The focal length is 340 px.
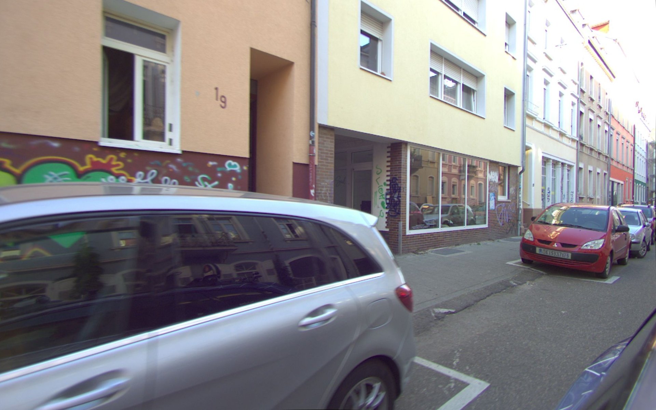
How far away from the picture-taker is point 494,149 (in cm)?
1195

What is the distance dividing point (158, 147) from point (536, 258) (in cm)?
821

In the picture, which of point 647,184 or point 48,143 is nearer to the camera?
point 48,143

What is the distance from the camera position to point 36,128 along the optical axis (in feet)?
12.6

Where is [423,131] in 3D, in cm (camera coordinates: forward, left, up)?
(902, -265, 180)

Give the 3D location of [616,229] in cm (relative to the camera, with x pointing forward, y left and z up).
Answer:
(740, -638, -60)

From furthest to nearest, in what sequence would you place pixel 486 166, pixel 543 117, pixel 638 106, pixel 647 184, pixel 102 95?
pixel 647 184, pixel 638 106, pixel 543 117, pixel 486 166, pixel 102 95

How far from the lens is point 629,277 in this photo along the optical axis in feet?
23.1

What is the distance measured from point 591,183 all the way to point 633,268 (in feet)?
58.8

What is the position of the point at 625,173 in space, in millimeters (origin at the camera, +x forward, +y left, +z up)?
(31372, -27949, 2428)

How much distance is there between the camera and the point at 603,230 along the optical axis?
23.7 feet

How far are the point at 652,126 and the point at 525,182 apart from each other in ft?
138

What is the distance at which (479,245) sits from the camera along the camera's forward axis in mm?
10615

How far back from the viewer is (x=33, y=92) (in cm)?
382

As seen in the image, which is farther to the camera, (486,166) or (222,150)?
(486,166)

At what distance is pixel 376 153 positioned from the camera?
9.34m

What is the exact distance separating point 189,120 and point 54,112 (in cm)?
154

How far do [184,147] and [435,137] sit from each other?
6822 mm

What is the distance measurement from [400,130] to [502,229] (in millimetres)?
7169

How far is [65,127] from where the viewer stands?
400 centimetres

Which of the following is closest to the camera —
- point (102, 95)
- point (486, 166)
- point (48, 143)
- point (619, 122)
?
point (48, 143)

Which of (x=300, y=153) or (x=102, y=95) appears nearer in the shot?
(x=102, y=95)

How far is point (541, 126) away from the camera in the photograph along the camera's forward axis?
51.6ft
